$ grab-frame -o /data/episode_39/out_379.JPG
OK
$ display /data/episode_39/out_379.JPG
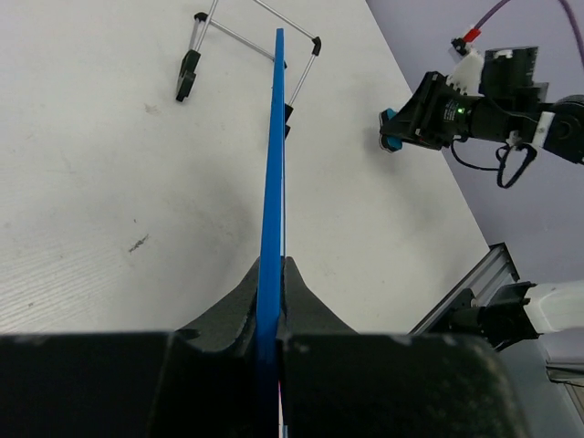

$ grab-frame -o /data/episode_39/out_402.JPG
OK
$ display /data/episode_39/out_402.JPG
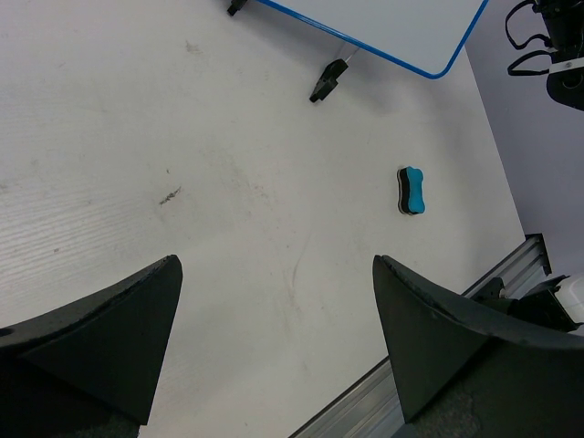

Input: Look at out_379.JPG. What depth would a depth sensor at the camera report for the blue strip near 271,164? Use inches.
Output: 5 inches
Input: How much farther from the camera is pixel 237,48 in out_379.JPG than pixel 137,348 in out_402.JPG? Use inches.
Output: 18 inches
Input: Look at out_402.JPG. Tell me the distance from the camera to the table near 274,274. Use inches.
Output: 16 inches
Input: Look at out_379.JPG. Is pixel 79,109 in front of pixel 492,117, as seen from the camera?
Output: yes
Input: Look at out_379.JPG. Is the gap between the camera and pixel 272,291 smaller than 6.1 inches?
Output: yes
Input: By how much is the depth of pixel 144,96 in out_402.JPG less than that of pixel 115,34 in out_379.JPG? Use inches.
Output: 3 inches
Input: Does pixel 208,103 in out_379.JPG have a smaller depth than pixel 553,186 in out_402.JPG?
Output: yes
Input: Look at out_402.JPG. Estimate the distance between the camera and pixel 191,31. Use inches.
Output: 16 inches
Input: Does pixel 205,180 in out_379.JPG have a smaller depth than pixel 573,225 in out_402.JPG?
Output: yes
